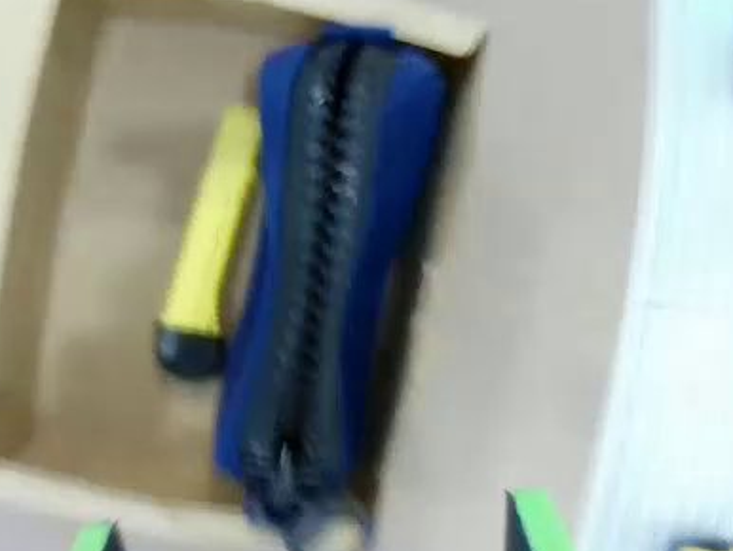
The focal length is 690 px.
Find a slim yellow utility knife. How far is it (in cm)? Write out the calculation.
Location: (213, 234)
Endpoints: (183, 377), (238, 105)
Apparent span = sqrt((238 - 183)^2 + (377 - 105)^2) = 278 px
True span: about 14.4 cm
Depth = focal length * true span / apparent span = 690 * 14.4 / 278 = 35.7 cm
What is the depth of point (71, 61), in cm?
29.5
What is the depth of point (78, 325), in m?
0.356
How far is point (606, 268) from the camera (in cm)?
38.0
